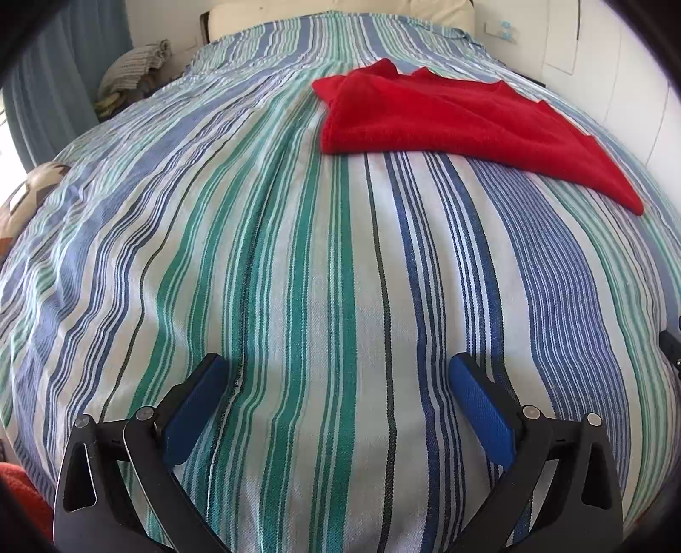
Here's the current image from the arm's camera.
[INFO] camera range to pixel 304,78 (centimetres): 33
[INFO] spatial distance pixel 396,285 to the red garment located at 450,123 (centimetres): 15
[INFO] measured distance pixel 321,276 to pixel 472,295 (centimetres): 6
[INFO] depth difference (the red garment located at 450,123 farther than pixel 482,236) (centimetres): 5
